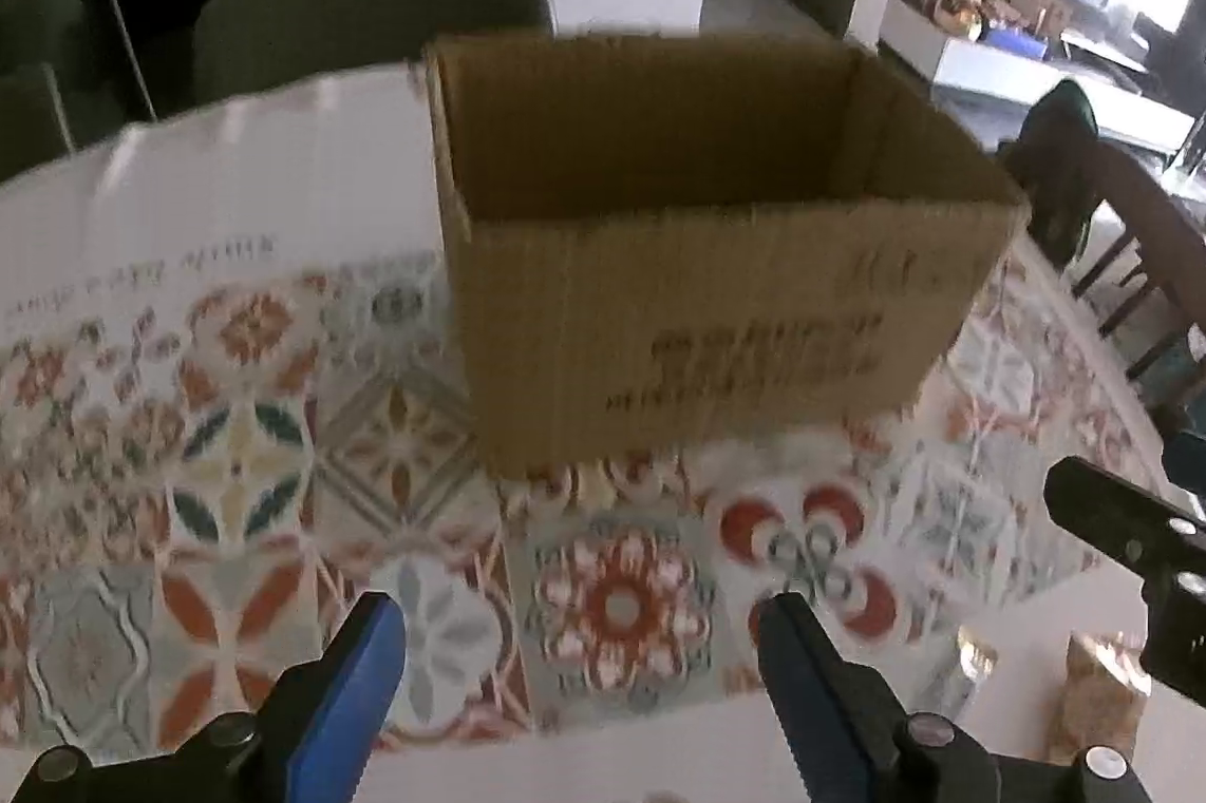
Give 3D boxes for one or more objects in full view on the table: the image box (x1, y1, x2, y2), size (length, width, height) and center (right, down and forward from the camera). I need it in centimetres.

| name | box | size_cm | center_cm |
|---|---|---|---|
| brown cardboard box | [431, 35, 1026, 475] | [23.7, 15.3, 14.9] | [5.1, -7.7, 29.6] |

